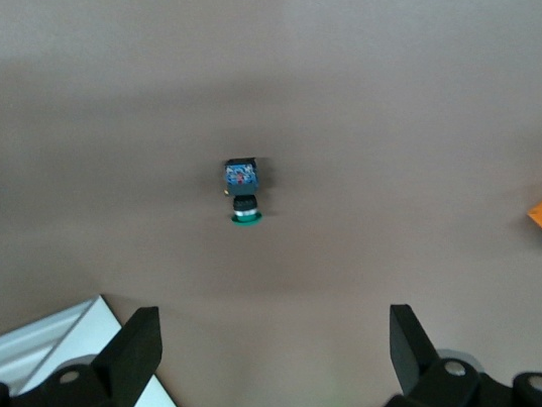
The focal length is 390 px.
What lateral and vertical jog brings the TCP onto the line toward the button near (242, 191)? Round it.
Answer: 5cm left and 0cm up
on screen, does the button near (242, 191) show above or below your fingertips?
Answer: above
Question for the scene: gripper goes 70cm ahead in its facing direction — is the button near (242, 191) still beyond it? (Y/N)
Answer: N
